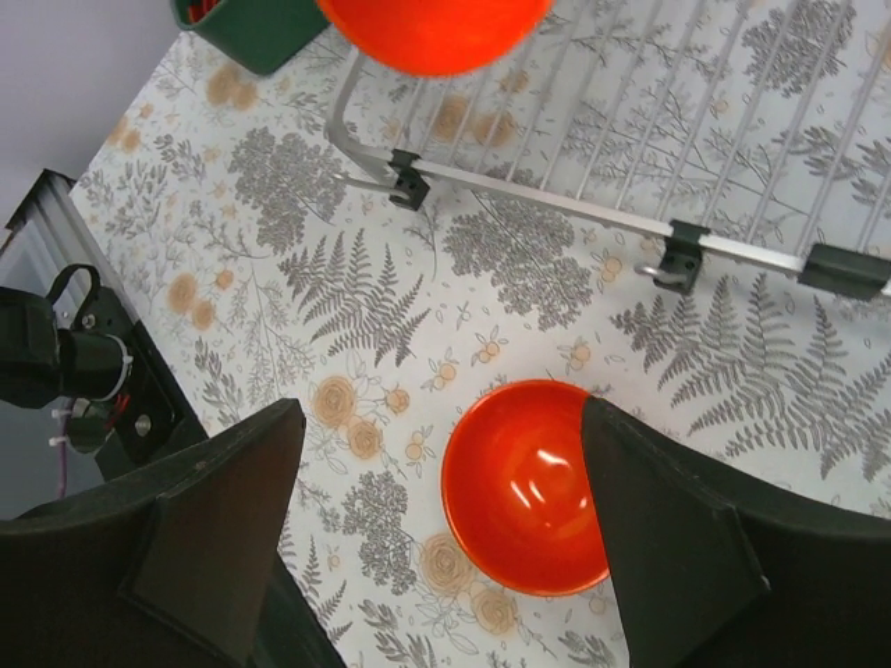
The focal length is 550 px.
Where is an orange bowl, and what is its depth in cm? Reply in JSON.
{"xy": [518, 504], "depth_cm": 31.8}
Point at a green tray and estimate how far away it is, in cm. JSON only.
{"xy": [258, 34], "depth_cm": 47.6}
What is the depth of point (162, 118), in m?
0.589
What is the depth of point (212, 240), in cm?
51.7
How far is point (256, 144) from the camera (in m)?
0.515
